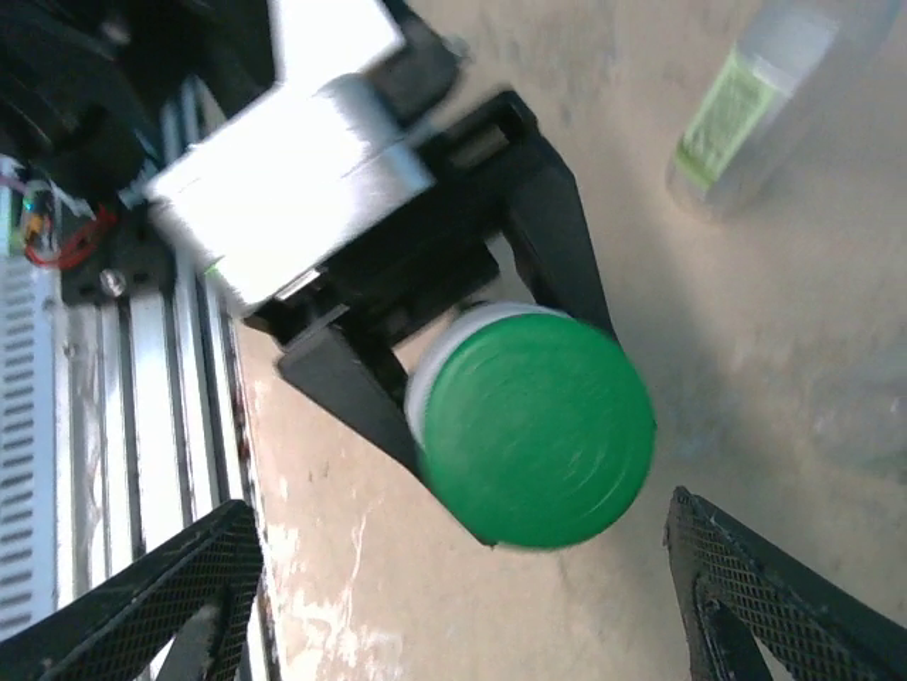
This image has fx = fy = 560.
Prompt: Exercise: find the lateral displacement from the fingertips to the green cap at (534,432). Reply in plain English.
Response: Taken left-right from the claw, the green cap at (534,432) is located 1.2 cm right.

